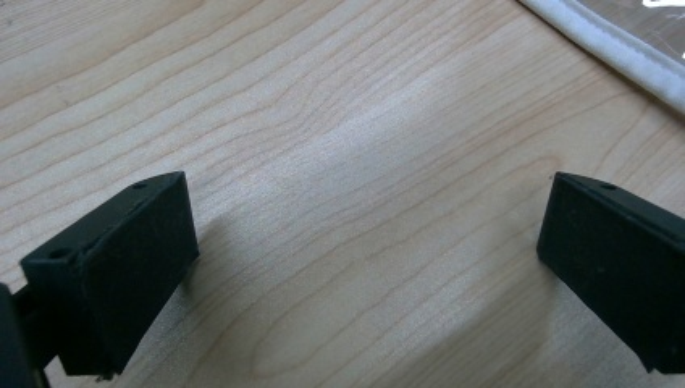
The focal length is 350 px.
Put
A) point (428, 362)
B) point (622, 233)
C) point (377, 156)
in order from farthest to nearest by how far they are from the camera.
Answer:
point (377, 156)
point (428, 362)
point (622, 233)

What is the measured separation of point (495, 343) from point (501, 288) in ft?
0.046

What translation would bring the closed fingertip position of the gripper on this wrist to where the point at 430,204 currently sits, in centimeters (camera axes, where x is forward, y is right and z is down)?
(-1.0, 1.5, 0.1)

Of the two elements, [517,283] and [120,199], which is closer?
[120,199]

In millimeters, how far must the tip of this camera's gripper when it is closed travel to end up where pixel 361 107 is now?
30

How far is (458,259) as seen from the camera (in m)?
0.096

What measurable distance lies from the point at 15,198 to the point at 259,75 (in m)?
0.080

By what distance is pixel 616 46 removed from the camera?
0.116 metres

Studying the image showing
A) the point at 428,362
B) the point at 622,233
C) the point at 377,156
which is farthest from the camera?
the point at 377,156

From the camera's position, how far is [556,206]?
0.250 feet

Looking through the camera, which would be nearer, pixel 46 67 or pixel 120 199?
pixel 120 199

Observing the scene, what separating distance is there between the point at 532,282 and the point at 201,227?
9.2 centimetres

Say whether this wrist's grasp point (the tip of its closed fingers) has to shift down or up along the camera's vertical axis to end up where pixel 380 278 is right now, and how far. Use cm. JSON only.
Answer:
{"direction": "down", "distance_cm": 2.1}

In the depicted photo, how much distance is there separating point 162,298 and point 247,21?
9.9cm

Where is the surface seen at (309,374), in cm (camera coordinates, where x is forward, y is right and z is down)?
(8.5, -0.8, 4.4)

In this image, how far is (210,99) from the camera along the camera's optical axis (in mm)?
113

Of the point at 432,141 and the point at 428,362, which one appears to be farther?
the point at 432,141

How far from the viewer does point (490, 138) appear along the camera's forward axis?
0.110 metres

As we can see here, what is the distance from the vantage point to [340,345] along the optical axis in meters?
0.088

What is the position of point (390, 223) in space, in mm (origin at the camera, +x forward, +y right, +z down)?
(99, 13, 8)

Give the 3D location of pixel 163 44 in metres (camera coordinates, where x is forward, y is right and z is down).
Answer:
(0.121, -0.062, -0.052)

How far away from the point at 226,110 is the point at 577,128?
113 millimetres

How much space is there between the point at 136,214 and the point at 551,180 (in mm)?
109

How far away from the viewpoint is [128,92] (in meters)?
0.114

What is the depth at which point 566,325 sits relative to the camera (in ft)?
0.294

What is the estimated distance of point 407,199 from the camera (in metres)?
0.102

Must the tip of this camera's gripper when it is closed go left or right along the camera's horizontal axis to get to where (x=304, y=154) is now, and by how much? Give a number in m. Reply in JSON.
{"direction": "left", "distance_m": 0.021}
